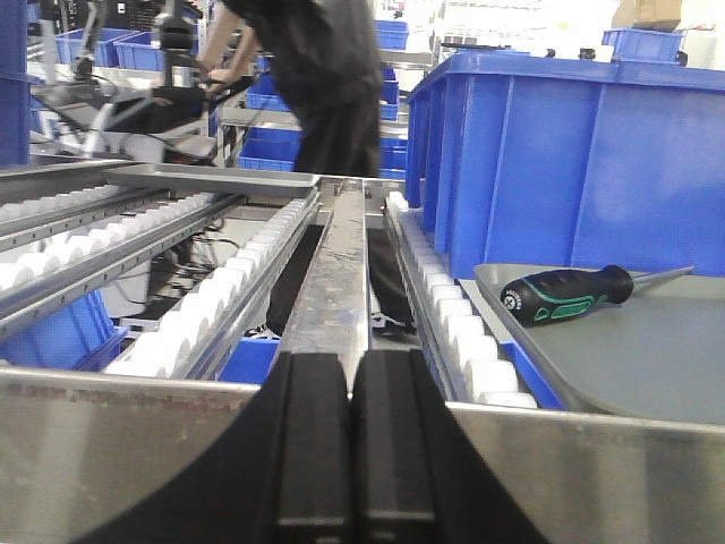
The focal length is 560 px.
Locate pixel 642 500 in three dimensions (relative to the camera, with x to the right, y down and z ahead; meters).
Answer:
(0.085, 0.074, 0.164)

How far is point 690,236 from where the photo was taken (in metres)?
0.434

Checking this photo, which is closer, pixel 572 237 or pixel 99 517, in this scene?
pixel 99 517

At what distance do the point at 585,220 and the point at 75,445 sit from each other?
0.383 m

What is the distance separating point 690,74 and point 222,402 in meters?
0.392

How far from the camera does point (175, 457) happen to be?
0.169 m

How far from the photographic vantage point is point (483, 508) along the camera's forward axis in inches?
2.68

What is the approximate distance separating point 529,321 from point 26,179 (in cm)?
82.1

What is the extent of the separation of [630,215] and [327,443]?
16.46 inches

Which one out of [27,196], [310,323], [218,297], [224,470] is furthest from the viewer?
[27,196]

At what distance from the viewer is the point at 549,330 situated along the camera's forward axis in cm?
33.8

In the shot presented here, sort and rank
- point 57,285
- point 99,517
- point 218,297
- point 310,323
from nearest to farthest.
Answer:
point 99,517
point 310,323
point 218,297
point 57,285

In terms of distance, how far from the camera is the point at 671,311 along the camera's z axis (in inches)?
15.28

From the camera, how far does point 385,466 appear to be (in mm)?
76

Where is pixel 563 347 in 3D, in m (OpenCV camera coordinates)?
(0.120, 0.056, 0.316)

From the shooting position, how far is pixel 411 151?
0.749 m

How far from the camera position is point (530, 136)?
16.51 inches

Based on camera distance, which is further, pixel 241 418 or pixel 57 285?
pixel 57 285

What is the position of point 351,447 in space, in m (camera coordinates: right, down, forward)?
(0.000, 0.030, 0.083)

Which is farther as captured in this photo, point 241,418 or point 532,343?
point 532,343

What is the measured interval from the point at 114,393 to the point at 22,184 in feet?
2.669

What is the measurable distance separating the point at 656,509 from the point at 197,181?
33.56 inches

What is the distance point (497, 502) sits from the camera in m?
0.069
